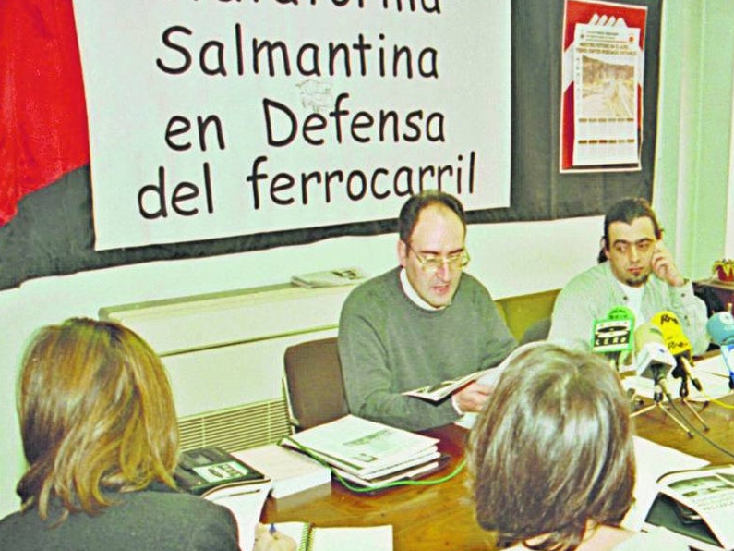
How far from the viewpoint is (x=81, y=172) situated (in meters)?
2.97

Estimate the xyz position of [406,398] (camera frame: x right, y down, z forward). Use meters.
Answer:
(0.11, 0.34, 2.41)

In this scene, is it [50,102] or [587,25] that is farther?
[587,25]

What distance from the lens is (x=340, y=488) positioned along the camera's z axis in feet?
6.54

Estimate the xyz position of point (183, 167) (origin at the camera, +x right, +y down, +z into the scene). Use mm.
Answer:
(-650, -380, 3159)

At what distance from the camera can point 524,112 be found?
13.5 ft

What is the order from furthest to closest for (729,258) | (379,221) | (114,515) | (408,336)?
1. (729,258)
2. (379,221)
3. (408,336)
4. (114,515)

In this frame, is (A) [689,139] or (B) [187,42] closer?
(B) [187,42]

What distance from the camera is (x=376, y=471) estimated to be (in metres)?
1.99

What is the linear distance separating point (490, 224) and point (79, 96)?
1918 mm

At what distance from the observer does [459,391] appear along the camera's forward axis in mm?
2358

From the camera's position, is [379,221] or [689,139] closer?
[379,221]

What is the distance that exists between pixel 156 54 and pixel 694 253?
10.5 ft

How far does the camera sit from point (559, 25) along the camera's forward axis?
4.18 metres

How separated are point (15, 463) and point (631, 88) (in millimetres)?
3368

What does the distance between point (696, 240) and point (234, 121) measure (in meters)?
2.84

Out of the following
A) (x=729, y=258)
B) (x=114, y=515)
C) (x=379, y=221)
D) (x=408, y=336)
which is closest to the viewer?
(x=114, y=515)

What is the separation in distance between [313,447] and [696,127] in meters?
3.50

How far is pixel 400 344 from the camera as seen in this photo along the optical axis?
2710mm

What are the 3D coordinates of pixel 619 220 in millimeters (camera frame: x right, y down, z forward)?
(902, -195, 3150)

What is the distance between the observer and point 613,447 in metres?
1.27

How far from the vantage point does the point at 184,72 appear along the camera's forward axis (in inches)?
123

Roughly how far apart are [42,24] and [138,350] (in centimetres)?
181
